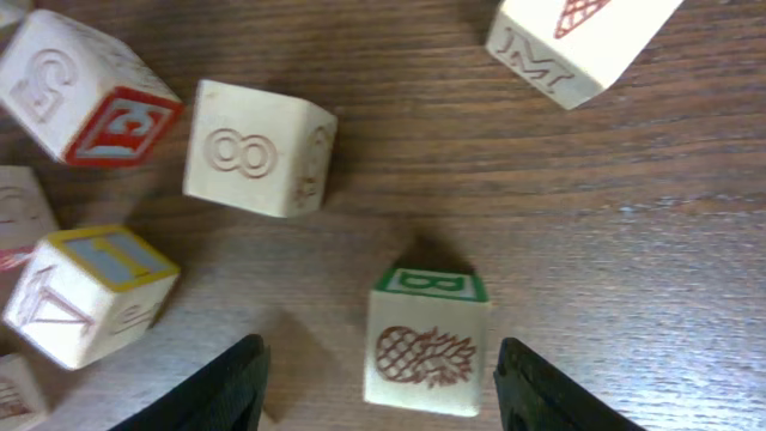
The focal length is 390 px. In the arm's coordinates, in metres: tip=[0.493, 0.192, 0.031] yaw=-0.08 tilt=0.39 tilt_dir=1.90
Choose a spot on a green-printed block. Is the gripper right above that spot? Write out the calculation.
Green-printed block: at (408, 281)
Where the gripper would land: (380, 351)
Offset right in the picture ≈ 0.006 m
Offset up in the picture ≈ 0.015 m
Picture right, in the arm's axes = (cos(yaw), sin(yaw)) = (cos(-0.08), sin(-0.08)) = (0.997, -0.080)
Picture up, in the arm's axes = (-sin(yaw), cos(yaw)) = (0.080, 0.997)
Move = offset right · picture right + offset up · picture up = 0.006 · (0.997, -0.080) + 0.015 · (0.080, 0.997) = (0.007, 0.014) m
Goal = tip + move = (0.493, 0.192) + (0.007, 0.014) = (0.500, 0.206) m
Length of the move = √(0.007² + 0.014²) = 0.016 m
Lined up (within 0.02 m)? 0.016 < 0.02, so yes
